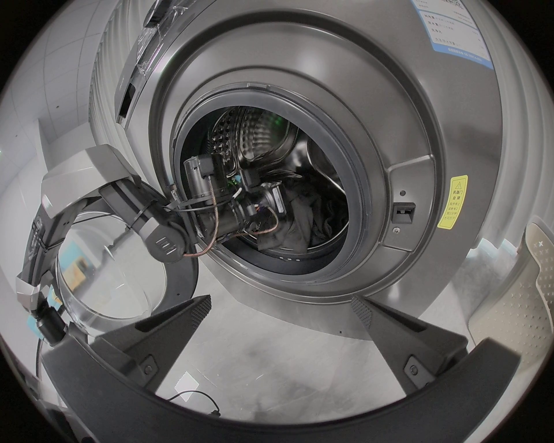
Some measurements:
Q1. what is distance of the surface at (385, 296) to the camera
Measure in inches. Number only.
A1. 7.5

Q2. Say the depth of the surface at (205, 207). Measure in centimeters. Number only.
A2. 18.2

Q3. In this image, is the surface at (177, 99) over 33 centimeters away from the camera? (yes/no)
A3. no

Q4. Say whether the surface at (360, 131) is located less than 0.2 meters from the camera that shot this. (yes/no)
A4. yes

